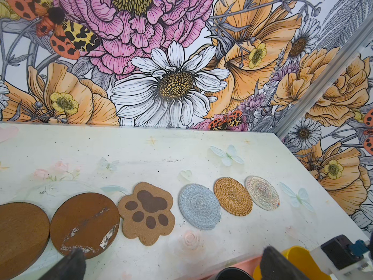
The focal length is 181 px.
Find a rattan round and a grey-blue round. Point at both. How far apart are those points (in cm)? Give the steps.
Rattan round: at (232, 197), depth ≈ 47.0 cm
Grey-blue round: at (198, 206), depth ≈ 41.4 cm
Gap in the image plane ≈ 9.5 cm
Depth gap = 47.0 − 41.4 = 5.6 cm
Distance = √(gap in the image plane² + depth gap²) = √(9.5² + 5.6²) = 11.0 cm
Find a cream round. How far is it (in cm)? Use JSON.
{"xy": [261, 197], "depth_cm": 50.4}
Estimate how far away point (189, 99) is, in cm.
56.3
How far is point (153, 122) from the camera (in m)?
0.58
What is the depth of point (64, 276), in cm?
7.8
